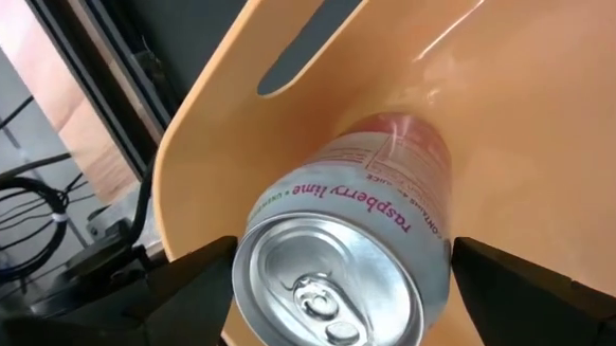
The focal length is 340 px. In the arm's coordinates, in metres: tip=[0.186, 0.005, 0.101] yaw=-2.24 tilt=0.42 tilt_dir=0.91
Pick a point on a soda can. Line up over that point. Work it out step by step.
Soda can: pixel (342, 270)
Spot straight below the gripper: (345, 253)
Offset right in the picture ~ 0.006 m
Offset up in the picture ~ 0.006 m (measured in the arm's xy plane; from this camera angle, the point appears below the landing spot)
Picture right, in the arm's axes = (cos(yaw), sin(yaw)) = (cos(-2.24), sin(-2.24)) = (-0.620, -0.784)
Picture up, in the arm's axes = (-sin(yaw), cos(yaw)) = (0.784, -0.620)
Move = offset right * picture right + offset up * picture up = 0.006 * (-0.620, -0.784) + 0.006 * (0.784, -0.620) = (0.001, -0.008) m
Goal = tip + move = (0.186, 0.005) + (0.001, -0.008) = (0.187, -0.003) m
Distance to move = sqrt(0.001**2 + (-0.008)**2) = 0.008 m
Lined up before the move (within 0.02 m)? 0.008 < 0.02, so yes
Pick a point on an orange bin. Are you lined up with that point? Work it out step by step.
Orange bin: pixel (520, 72)
Spot straight below the gripper: (345, 253)
Offset right in the picture ~ 0.050 m
Offset up in the picture ~ 0.054 m
Picture right, in the arm's axes = (cos(yaw), sin(yaw)) = (cos(-2.24), sin(-2.24)) = (-0.620, -0.784)
Picture up, in the arm's axes = (-sin(yaw), cos(yaw)) = (0.784, -0.620)
Move = offset right * picture right + offset up * picture up = 0.050 * (-0.620, -0.784) + 0.054 * (0.784, -0.620) = (0.011, -0.073) m
Goal = tip + move = (0.186, 0.005) + (0.011, -0.073) = (0.197, -0.068) m
Distance to move = sqrt(0.011**2 + (-0.073)**2) = 0.074 m
Lined up (within 0.02 m)? 0.074 >= 0.02, so no
